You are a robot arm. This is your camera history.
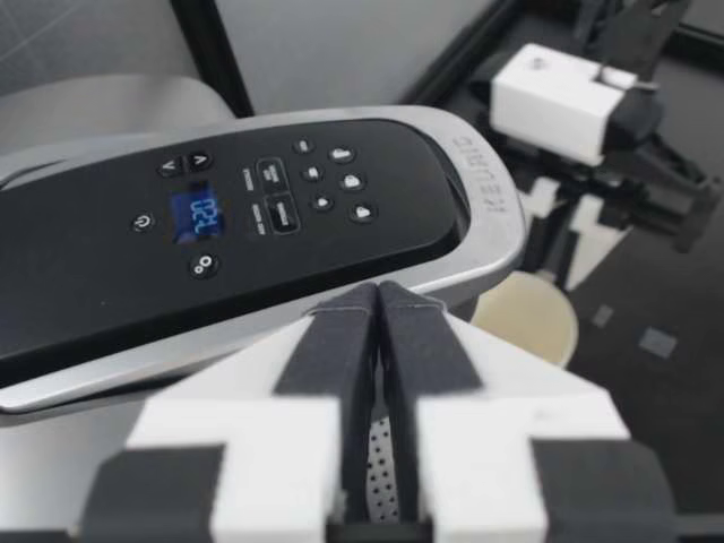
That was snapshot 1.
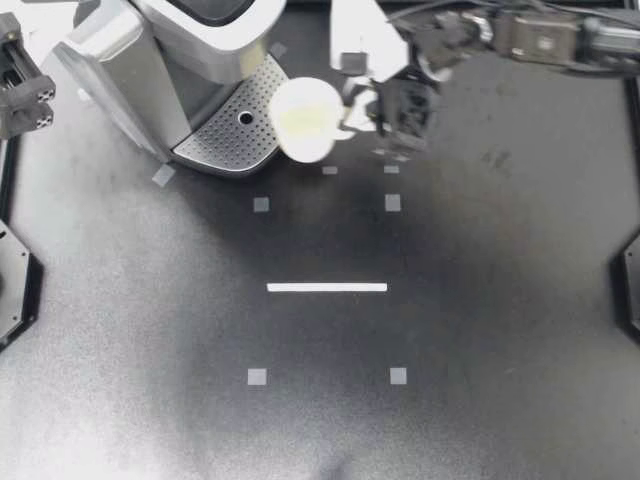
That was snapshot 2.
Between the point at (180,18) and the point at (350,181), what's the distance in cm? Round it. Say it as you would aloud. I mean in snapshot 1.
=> twenty-four centimetres
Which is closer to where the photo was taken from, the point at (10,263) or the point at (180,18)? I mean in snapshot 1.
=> the point at (10,263)
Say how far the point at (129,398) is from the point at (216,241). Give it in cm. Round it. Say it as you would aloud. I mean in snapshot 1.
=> six centimetres
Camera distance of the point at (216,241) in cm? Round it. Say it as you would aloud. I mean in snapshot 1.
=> twenty-six centimetres
